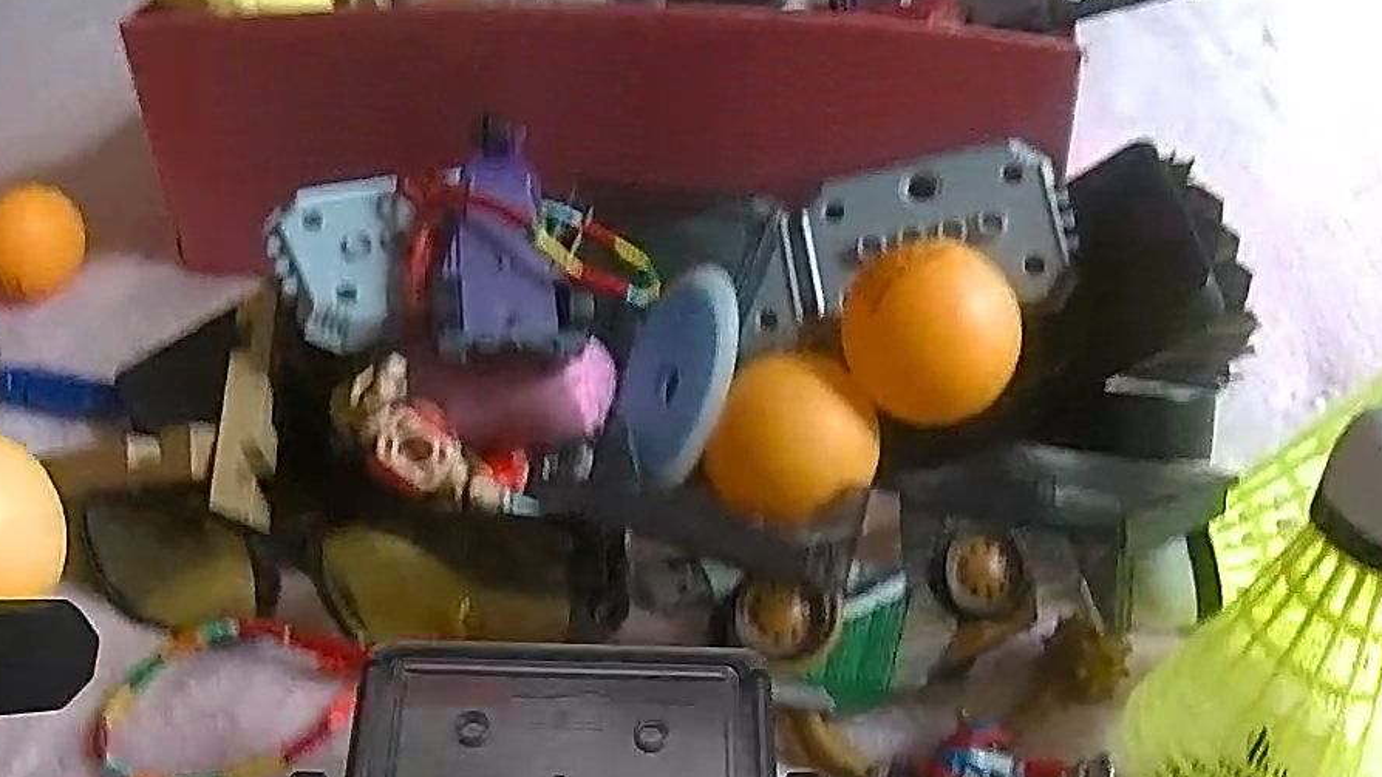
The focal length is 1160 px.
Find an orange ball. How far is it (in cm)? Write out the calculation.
Pixel: (798, 441)
Edge pixels: (722, 412), (878, 473)
Span in the image = sqrt((878 - 722)^2 + (473 - 412)^2) = 168 px
Physical span: about 3.6 cm
Depth = focal length * physical span / span in the image = 1160 * 3.6 / 168 = 24.9 cm
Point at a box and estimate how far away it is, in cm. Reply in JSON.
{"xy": [747, 99], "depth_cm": 26.9}
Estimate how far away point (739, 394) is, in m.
0.242
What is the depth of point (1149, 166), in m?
0.238
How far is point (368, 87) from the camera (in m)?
0.300
